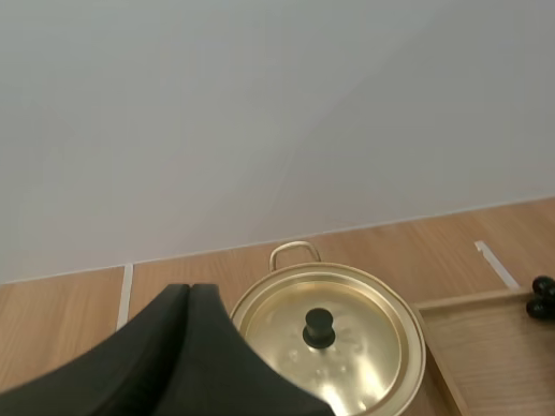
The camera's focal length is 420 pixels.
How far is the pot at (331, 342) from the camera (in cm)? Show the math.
True size ≈ 17.5 cm
Edge pixels: (269, 266), (407, 404)
Size in the image = √((407 − 269)² + (404 − 266)²) = 195 px
Distance from the camera = focal length × true size ÷ size in the image = 420 × 17.5 ÷ 195 = 37.7 cm
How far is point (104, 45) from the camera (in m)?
0.39
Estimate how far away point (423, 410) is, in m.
0.37
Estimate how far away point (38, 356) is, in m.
0.47
